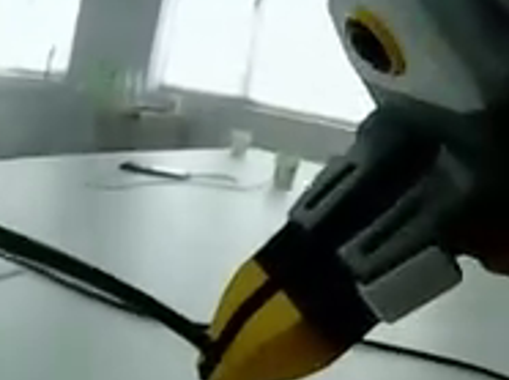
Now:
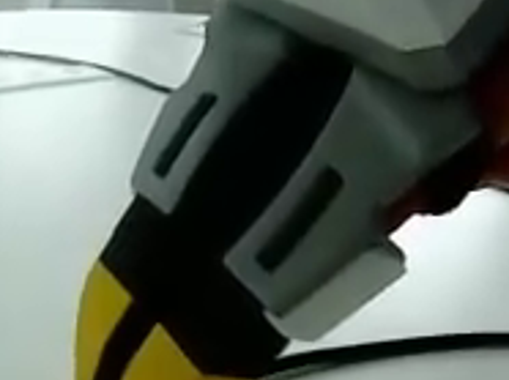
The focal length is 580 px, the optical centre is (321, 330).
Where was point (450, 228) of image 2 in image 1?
out of view
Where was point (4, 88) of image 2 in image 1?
out of view
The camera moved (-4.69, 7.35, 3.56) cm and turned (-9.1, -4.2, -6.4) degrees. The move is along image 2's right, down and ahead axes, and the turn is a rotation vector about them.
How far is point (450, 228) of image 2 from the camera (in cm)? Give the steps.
Match in image 1: out of view, so can't triangulate
Estimated depth ≈ 41.4 cm
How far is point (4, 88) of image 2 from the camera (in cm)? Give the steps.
Match in image 1: out of view, so can't triangulate
Estimated depth ≈ 44.9 cm
